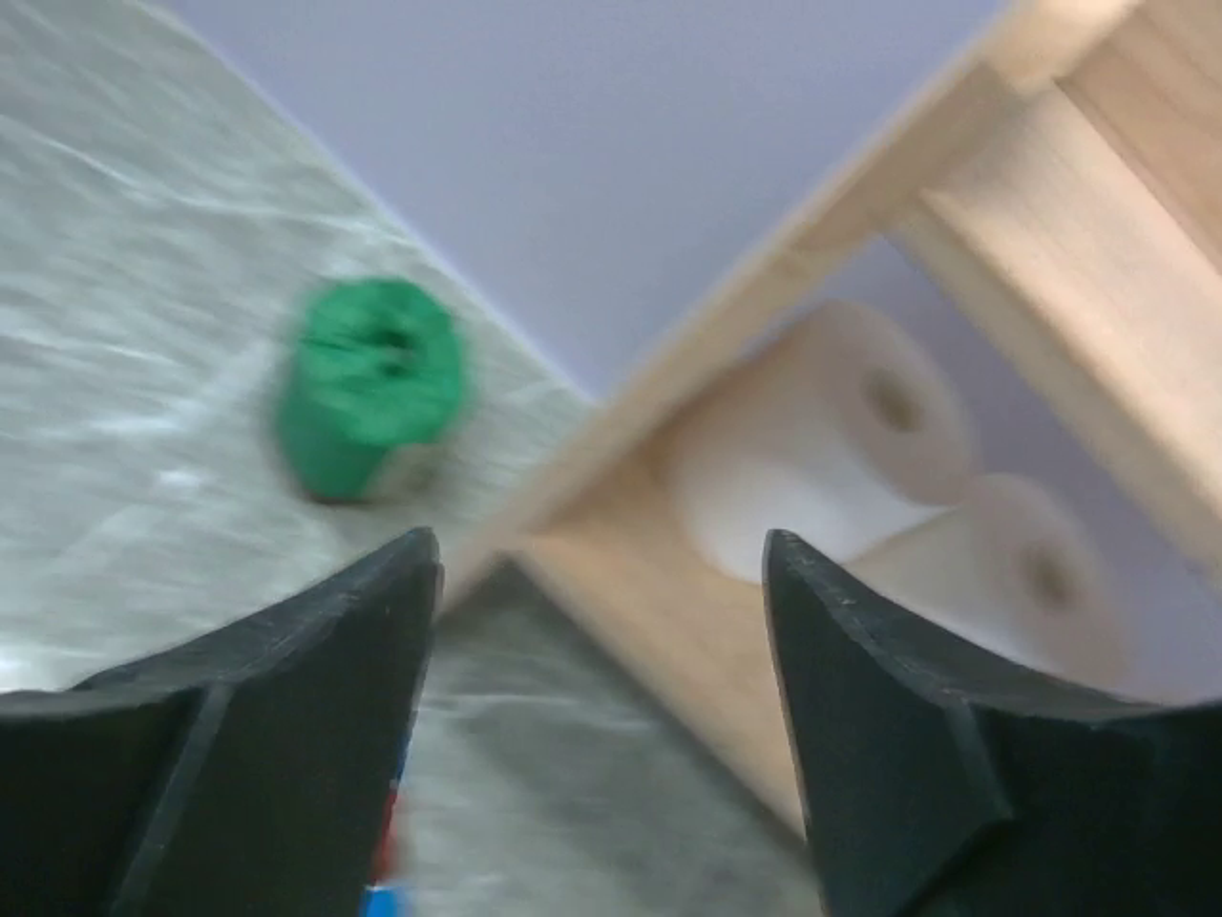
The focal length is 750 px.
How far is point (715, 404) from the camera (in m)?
0.36
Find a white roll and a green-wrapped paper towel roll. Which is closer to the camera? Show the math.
White roll: pixel (837, 444), depth ≈ 30.6 cm
Green-wrapped paper towel roll: pixel (375, 386), depth ≈ 42.9 cm
Depths: 30.6 < 42.9
Answer: white roll
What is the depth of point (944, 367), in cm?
51.5
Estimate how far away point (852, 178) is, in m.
0.17
